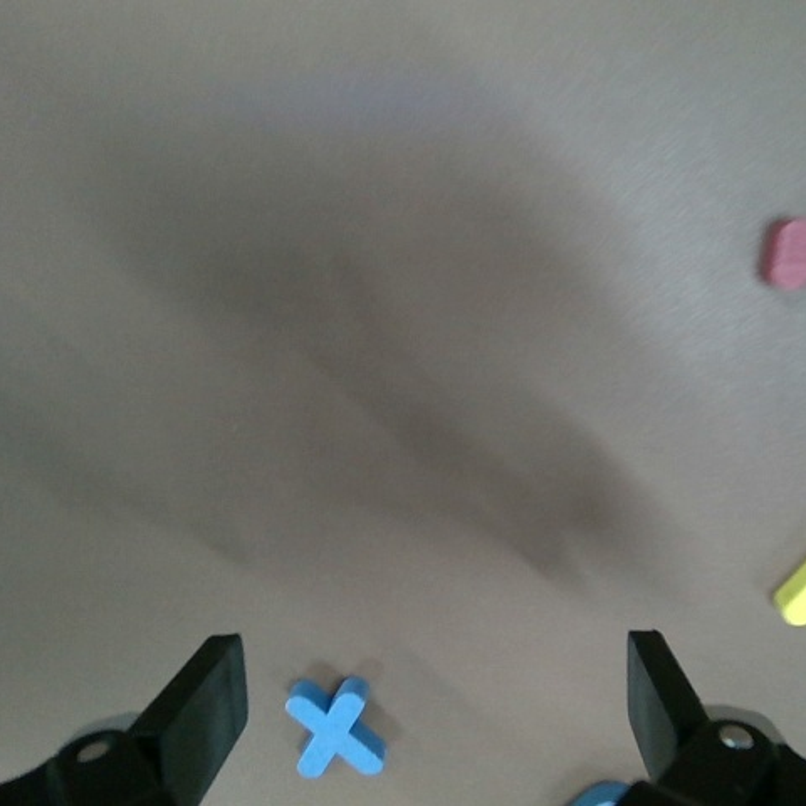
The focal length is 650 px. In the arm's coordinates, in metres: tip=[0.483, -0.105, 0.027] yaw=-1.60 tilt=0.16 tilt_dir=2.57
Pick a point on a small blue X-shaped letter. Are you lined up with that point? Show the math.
Small blue X-shaped letter: at (336, 731)
Spot straight below the gripper: (453, 573)
Offset right in the picture ≈ -0.038 m
Offset up in the picture ≈ -0.054 m
Picture right, in the arm's axes = (cos(yaw), sin(yaw)) = (cos(-1.60), sin(-1.60)) = (-0.029, -1.000)
Picture up, in the arm's axes = (-sin(yaw), cos(yaw)) = (1.000, -0.029)
Move = offset right * picture right + offset up * picture up = -0.038 * (-0.029, -1.000) + (-0.054) * (1.000, -0.029) = (-0.053, 0.040) m
New position = tip + move = (0.483, -0.105) + (-0.053, 0.040) = (0.430, -0.065) m
Length of the move = sqrt((-0.053)^2 + 0.040^2) = 0.066 m
Lined up (within 0.02 m)? 0.066 >= 0.02, so no
